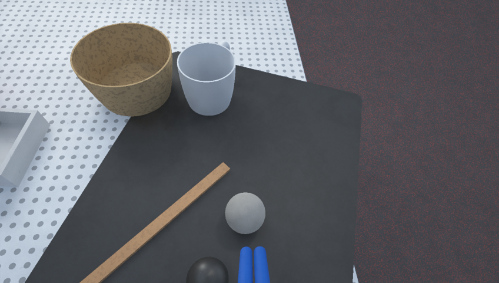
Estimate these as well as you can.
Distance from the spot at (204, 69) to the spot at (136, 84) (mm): 109
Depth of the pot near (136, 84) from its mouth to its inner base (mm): 61
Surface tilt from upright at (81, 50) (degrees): 5
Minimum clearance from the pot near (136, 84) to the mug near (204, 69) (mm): 10
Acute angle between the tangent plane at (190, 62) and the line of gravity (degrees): 2
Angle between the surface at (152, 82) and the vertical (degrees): 5
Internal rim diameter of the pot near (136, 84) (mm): 117
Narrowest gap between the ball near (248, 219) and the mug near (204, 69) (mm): 127
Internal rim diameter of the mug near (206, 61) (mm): 69
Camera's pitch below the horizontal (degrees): 57
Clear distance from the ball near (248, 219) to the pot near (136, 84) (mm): 167
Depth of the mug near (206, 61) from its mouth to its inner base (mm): 66
